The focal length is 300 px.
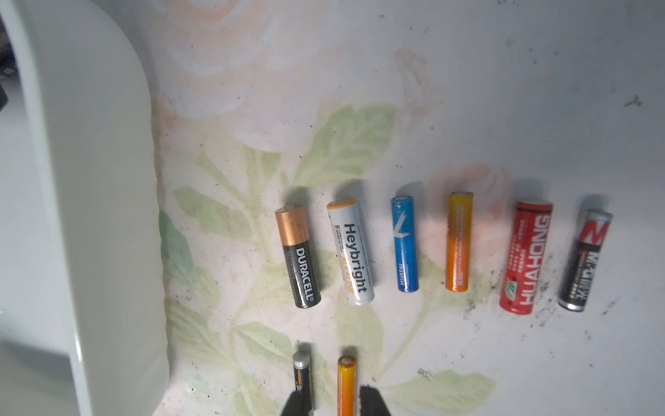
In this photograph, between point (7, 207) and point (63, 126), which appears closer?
point (63, 126)

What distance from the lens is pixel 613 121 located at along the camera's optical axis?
0.420 ft

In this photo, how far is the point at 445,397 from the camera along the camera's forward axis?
166 mm

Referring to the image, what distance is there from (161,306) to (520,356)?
0.196 m

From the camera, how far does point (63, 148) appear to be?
9.7 centimetres

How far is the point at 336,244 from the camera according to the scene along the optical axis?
0.144 m

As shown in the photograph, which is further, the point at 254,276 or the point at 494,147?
the point at 254,276

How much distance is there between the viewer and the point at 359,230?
0.142 meters

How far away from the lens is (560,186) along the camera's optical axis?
0.445ft

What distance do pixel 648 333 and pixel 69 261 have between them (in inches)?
9.74

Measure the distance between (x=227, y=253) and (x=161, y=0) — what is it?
116 millimetres

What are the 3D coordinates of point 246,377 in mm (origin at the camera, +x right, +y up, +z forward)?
(-54, -99, 182)

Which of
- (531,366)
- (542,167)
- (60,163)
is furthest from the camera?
(531,366)

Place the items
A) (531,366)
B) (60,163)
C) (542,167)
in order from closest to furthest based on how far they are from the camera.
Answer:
(60,163) < (542,167) < (531,366)

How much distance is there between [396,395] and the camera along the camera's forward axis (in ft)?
0.558

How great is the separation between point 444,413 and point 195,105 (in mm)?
204

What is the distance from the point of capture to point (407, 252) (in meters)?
0.142

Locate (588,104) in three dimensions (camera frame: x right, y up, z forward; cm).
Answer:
(10.3, 3.9, 12.8)

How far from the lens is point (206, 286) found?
0.560ft

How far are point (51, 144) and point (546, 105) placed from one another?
0.181 metres

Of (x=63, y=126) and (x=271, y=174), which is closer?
(x=63, y=126)

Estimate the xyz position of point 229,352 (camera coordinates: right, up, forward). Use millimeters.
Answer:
(-63, -83, 179)

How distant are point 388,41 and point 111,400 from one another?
0.189 meters
